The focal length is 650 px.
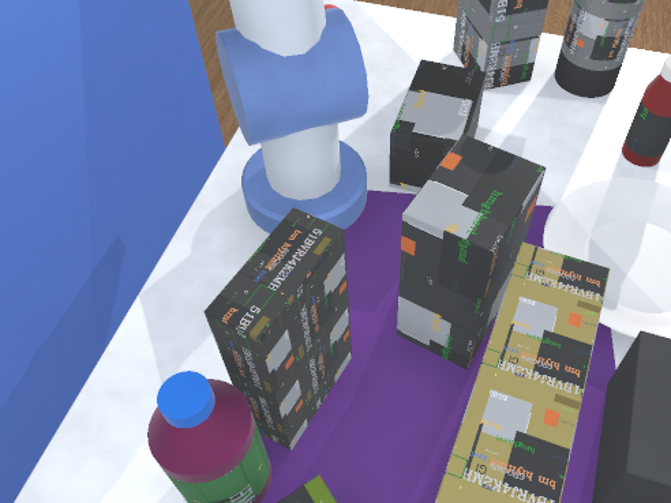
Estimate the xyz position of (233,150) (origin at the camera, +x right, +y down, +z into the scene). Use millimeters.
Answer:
(-108, -109, 721)

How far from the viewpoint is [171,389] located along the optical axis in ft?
1.28

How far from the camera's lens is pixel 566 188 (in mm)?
665

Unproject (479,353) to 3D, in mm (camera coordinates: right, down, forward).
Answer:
(125, 89, 551)

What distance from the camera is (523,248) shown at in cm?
43.3

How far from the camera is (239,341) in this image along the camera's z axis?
39.4 cm

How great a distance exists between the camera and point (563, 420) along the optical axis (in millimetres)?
357

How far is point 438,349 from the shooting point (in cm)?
54.5

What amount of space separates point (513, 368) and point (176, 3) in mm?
808

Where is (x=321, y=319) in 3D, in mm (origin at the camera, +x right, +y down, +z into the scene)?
(-9, 47, 451)

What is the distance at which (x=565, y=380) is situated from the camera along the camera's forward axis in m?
0.37

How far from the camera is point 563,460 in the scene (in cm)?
34.3

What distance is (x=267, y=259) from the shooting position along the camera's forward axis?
40.8 centimetres
